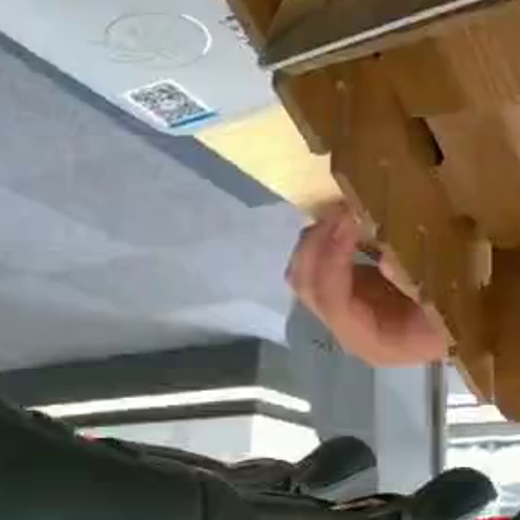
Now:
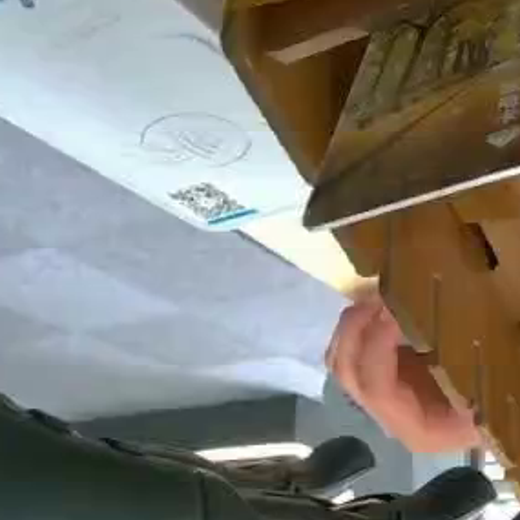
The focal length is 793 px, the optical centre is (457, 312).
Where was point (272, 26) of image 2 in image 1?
out of view
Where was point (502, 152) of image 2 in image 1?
out of view
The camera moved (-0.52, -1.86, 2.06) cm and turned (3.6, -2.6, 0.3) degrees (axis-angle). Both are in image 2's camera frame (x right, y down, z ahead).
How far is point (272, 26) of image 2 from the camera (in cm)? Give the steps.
Same point in image 1: out of view, so can't triangulate
Depth by eye ≈ 14.3 cm
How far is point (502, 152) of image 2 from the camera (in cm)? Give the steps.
Same point in image 1: out of view, so can't triangulate
Depth by eye ≈ 9.4 cm
